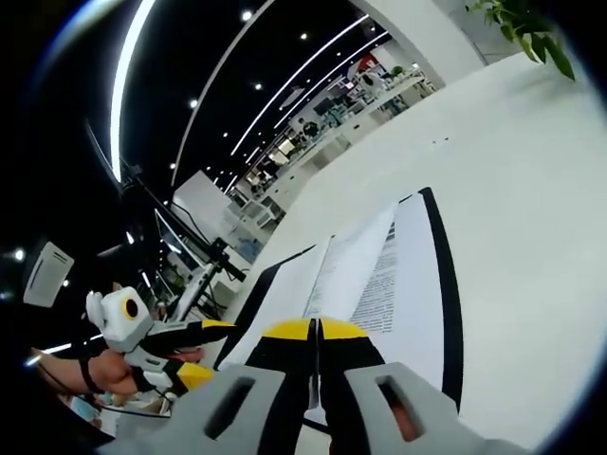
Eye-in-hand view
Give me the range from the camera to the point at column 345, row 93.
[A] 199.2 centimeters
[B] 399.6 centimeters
[B]
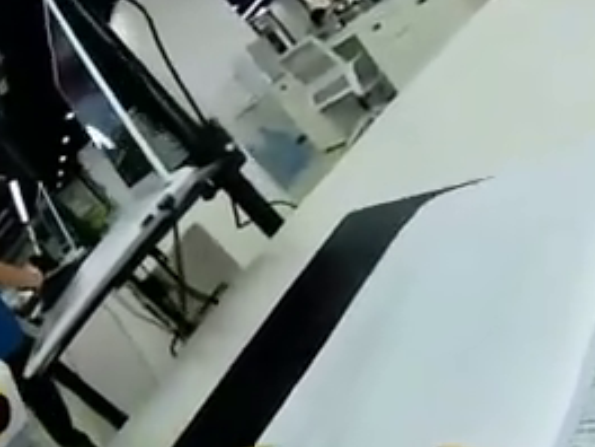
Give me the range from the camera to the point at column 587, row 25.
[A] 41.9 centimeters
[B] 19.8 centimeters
[A]
